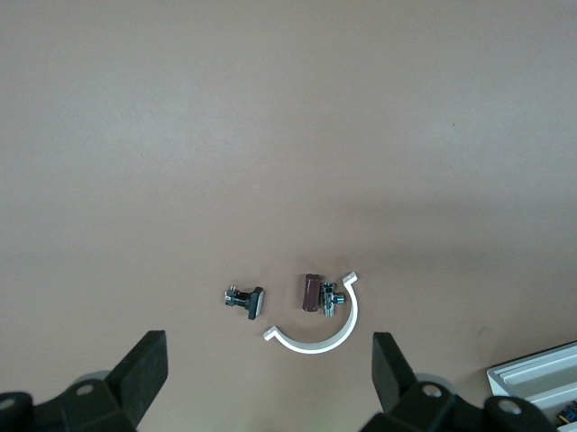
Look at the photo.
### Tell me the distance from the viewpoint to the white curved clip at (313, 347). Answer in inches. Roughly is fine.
25 in

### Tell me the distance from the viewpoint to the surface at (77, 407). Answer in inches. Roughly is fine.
4 in

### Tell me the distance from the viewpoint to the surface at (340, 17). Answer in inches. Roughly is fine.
22 in

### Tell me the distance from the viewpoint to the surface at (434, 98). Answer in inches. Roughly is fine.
23 in

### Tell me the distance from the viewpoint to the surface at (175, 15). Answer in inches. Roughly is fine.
22 in

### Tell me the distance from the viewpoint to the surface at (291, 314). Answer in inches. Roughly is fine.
25 in

